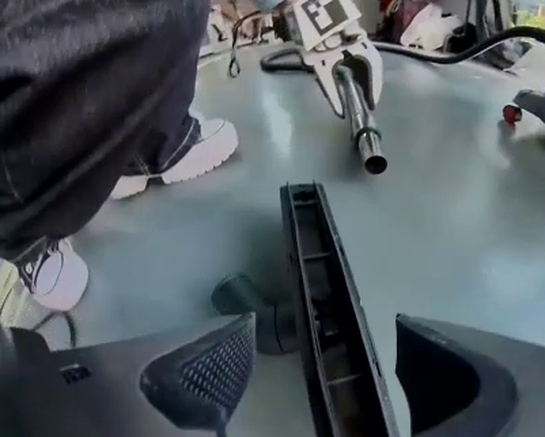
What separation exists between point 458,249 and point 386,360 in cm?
13.2

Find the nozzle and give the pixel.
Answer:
(321,286)

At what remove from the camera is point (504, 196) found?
16.6 centimetres

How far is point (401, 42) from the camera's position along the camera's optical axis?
1.12m

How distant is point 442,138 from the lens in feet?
0.88

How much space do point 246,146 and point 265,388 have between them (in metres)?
0.35

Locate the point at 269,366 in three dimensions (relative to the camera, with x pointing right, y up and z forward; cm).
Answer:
(-0.7, -12.1, 15.1)

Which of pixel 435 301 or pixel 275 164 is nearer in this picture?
pixel 435 301

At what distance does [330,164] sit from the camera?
280 millimetres

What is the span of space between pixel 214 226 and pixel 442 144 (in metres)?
0.38

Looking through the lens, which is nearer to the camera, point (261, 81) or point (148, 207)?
point (148, 207)

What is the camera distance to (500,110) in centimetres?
30.2

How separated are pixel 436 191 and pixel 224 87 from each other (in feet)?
2.69

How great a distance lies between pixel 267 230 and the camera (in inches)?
9.23

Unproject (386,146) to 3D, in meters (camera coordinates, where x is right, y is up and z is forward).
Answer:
(0.176, 0.116, 0.281)

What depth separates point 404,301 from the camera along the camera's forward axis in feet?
0.47

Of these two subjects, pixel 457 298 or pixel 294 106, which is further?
pixel 294 106

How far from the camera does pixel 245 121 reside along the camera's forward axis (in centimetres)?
44.9
